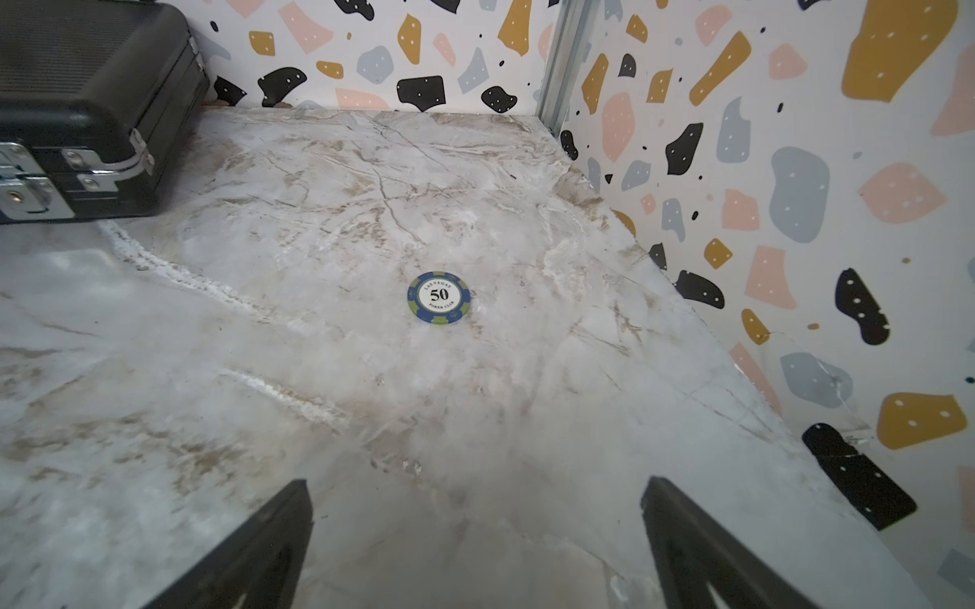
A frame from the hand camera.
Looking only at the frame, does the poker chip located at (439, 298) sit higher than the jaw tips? Yep.
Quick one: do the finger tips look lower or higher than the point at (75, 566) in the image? Higher.
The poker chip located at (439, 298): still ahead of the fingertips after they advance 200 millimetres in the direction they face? Nope.
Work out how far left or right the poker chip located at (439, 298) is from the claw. 28 millimetres left.
